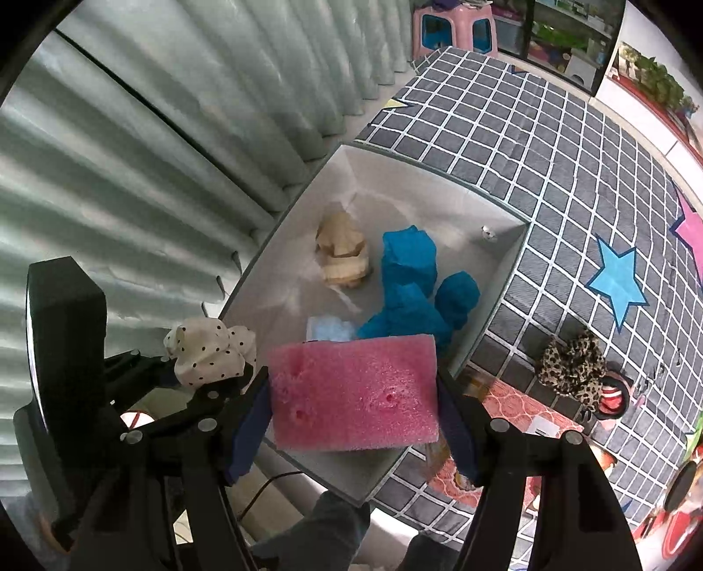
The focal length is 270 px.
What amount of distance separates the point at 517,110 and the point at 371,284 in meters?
0.38

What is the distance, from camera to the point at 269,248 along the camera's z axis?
24.7cm

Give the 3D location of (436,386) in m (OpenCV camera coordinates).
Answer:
(0.034, 0.035, 0.103)

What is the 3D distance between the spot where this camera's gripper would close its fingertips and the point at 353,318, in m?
0.17

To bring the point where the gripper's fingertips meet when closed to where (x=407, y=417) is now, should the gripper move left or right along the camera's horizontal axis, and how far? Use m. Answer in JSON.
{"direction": "right", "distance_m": 0.020}

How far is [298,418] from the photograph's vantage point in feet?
0.34

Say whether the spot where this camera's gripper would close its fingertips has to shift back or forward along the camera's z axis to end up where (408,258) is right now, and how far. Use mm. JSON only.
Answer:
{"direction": "forward", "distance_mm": 98}

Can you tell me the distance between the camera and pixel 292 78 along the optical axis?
2.101ft

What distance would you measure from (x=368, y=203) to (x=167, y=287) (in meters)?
0.74

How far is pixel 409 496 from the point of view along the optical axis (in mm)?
245

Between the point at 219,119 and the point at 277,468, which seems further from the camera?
the point at 277,468

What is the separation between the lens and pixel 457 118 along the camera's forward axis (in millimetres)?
322

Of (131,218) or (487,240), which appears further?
(131,218)

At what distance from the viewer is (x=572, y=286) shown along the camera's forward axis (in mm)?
253

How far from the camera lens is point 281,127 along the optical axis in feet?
2.50

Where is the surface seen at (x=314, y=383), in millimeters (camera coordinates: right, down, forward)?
(-16, 33, 104)

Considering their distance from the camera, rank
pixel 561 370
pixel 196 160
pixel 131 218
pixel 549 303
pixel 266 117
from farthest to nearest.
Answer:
pixel 266 117
pixel 196 160
pixel 131 218
pixel 549 303
pixel 561 370

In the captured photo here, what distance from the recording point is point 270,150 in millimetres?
777

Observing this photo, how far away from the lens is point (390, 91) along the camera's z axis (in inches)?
40.15

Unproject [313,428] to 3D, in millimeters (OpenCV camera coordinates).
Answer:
(-16, 52, 101)

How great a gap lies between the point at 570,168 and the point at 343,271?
0.37 m

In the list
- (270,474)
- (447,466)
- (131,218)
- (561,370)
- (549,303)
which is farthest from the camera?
(270,474)

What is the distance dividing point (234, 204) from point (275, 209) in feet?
0.65

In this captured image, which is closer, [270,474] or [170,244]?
[170,244]

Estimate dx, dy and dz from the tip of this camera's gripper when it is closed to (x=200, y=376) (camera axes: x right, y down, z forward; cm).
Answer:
(-8.9, 0.7, 0.4)

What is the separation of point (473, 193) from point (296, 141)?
87.7cm

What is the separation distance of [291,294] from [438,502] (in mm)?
307
